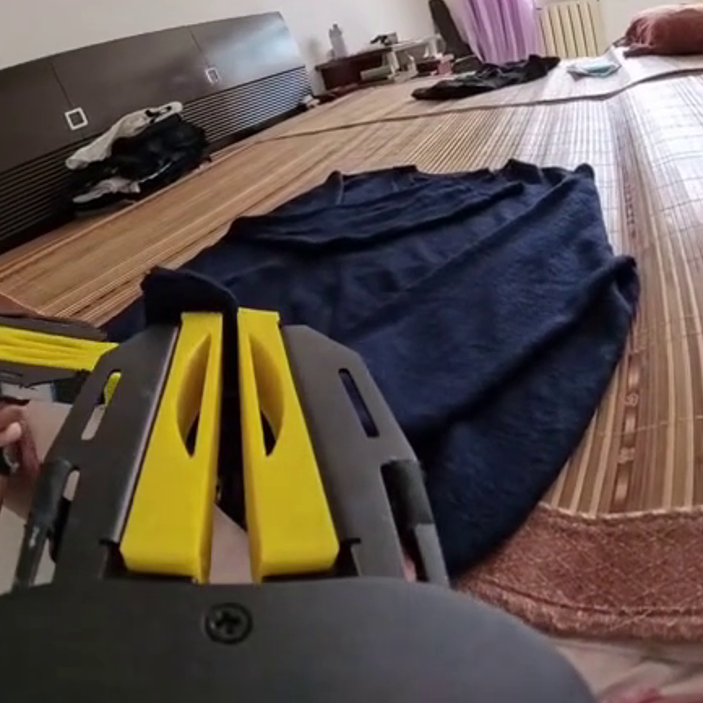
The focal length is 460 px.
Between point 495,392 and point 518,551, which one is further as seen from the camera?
point 495,392

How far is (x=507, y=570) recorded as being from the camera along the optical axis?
0.827ft

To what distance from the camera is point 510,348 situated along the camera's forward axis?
15.23 inches

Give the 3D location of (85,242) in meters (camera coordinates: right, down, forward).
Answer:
(-0.711, -0.279, 1.070)

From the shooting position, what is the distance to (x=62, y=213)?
1533mm

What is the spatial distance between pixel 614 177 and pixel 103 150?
4.779ft

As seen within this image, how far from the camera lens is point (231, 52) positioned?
2124 mm

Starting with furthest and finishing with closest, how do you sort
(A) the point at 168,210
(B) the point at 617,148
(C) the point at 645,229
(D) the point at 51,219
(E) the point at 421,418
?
(D) the point at 51,219 > (A) the point at 168,210 > (B) the point at 617,148 > (C) the point at 645,229 > (E) the point at 421,418

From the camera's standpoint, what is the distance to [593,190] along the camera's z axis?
59.9 centimetres

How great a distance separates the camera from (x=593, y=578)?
23.2 cm

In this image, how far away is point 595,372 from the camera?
35.1 centimetres

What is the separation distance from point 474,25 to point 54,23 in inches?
169.03

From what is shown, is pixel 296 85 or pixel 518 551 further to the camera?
pixel 296 85

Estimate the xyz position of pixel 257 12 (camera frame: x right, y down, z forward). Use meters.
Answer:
(-0.489, -2.070, 2.285)

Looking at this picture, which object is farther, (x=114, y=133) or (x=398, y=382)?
(x=114, y=133)

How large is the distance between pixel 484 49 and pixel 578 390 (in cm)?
514.6

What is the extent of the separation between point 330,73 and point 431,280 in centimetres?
295.4

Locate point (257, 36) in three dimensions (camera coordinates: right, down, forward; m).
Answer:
(-0.486, -1.860, 2.276)

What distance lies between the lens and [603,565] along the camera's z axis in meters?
0.235

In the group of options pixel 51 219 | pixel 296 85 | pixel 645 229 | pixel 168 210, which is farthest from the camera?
pixel 296 85

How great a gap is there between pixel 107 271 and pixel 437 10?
16.607ft

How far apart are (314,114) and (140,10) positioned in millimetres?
1061

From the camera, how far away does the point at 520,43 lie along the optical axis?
4000mm
